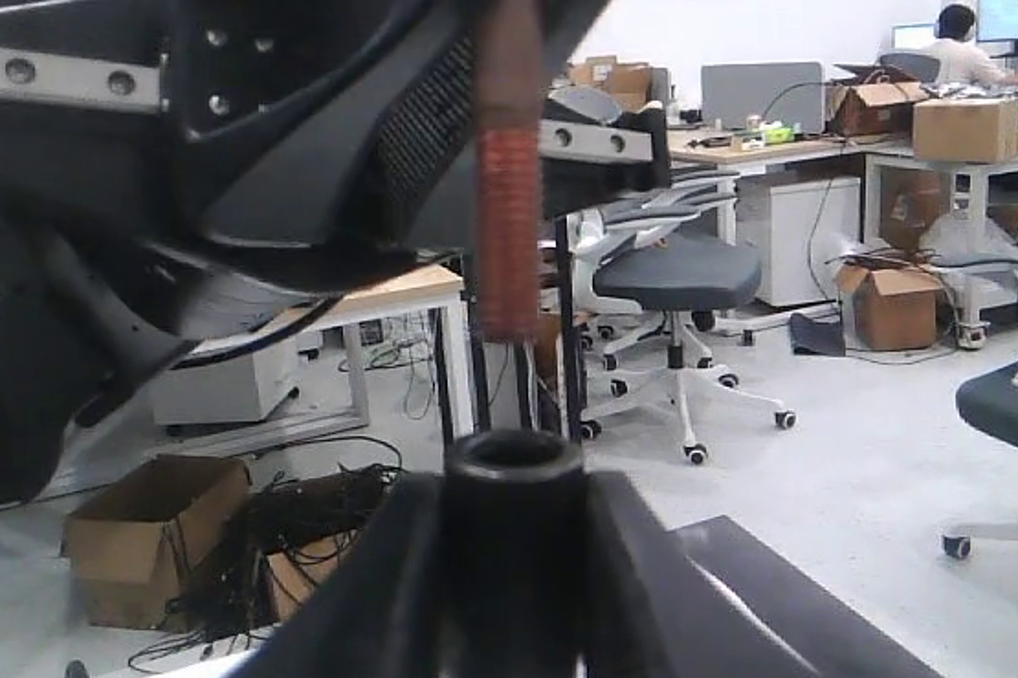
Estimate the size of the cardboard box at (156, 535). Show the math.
Real span ~ 43.1 cm
Opposite edges: (156, 459), (156, 629)
Apparent span = 629 - 459 = 170 px
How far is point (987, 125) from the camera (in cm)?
305.7
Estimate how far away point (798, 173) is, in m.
3.726
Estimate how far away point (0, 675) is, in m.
1.950
